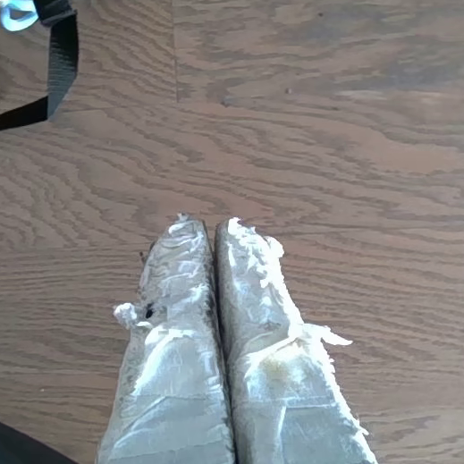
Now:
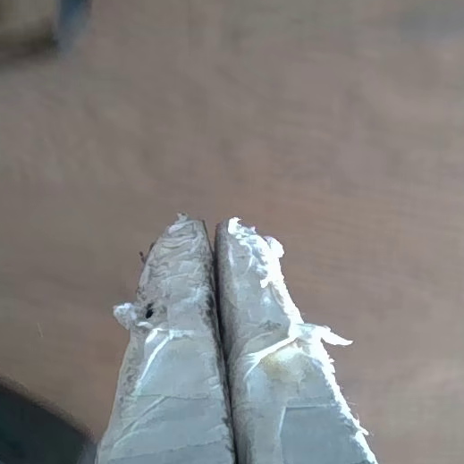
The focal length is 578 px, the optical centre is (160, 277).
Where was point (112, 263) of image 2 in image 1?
[110, 322]
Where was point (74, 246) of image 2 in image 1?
[73, 307]
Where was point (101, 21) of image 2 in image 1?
[91, 91]
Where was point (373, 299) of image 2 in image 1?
[374, 349]
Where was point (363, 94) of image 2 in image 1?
[350, 147]
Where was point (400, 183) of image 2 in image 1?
[393, 232]
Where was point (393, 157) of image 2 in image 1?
[384, 207]
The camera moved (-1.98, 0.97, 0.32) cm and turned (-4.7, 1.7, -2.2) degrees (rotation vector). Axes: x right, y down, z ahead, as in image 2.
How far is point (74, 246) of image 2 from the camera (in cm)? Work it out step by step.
Same point in image 1: (73, 307)
Lens distortion: small
Corrected for the turn = (73, 307) rotated by (4.7, -1.7, 2.2) degrees = (55, 256)
Parallax in x = 55 - 74 = -19 px
Pixels from centre = 55 - 160 = -105 px
Depth = (focal length × move right - pixels from centre × move ahead) / parallax = (578 × (-1.98) - (-105) × 0.32) / (-19) = (-1144.44 - (-33.6)) / (-19) = -1110.84 / (-19) = 58.5 cm
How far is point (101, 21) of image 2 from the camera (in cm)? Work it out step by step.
Same point in image 1: (91, 91)
Lens distortion: small
Corrected for the turn = (91, 91) rotated by (4.7, -1.7, 2.2) degrees = (80, 33)
Parallax in x = 80 - 101 = -21 px
Pixels from centre = 80 - 160 = -80 px
Depth = (focal length × move right - pixels from centre × move ahead) / parallax = (578 × (-1.98) - (-80) × 0.32) / (-21) = (-1144.44 - (-25.6)) / (-21) = -1118.84 / (-21) = 53.3 cm
